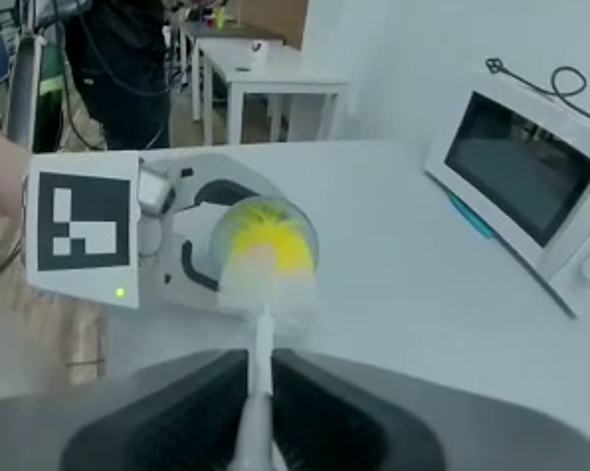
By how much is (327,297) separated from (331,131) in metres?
1.175

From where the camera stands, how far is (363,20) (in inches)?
47.41

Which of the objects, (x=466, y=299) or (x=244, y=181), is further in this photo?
(x=466, y=299)

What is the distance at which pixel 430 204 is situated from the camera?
56.5 cm

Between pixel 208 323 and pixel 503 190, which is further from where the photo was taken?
pixel 503 190

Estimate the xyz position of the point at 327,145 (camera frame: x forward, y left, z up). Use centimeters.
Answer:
(67.6, -7.8, 20.7)

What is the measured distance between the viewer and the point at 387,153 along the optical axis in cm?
70.1

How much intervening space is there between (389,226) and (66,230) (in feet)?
1.501

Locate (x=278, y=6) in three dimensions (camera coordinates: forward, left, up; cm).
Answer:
(204.8, 9.4, 186.5)

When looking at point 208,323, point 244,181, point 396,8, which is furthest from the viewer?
point 396,8

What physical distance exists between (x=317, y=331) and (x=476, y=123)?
1.558 ft

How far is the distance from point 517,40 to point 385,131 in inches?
27.49

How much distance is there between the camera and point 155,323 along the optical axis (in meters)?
0.303

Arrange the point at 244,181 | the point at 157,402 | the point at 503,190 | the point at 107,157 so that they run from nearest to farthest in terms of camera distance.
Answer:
the point at 157,402
the point at 107,157
the point at 244,181
the point at 503,190

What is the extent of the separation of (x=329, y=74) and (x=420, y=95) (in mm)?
432

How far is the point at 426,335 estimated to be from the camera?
0.354 metres

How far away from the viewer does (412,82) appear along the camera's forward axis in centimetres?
113.7

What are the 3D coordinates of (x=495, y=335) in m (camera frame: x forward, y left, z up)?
(0.365, -0.269, -0.136)

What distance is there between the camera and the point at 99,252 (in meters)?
0.139

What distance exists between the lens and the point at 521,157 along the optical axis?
44.0cm

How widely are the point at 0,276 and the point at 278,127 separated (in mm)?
1917

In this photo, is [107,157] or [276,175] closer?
[107,157]

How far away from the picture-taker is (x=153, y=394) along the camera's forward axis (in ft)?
0.231
